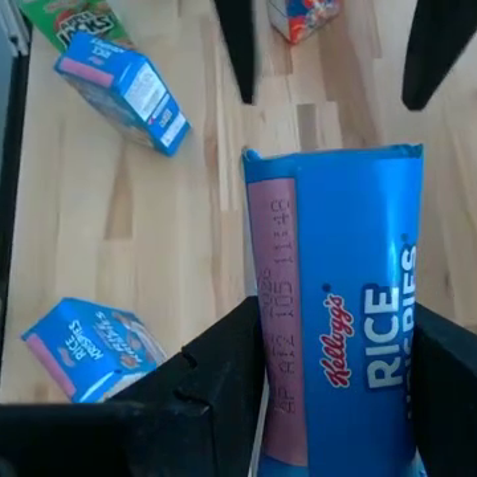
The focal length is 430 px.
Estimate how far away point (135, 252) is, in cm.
44.4
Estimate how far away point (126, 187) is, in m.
0.46
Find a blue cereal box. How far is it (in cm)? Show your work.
Pixel: (107, 72)
Edges: (72, 39), (182, 138)
Apparent size = sqrt((182 - 72)^2 + (138 - 39)^2) = 148 px
True size ≈ 13.2 cm
Depth = focal length * true size / apparent size = 430 * 13.2 / 148 = 38.4 cm
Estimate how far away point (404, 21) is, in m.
0.49
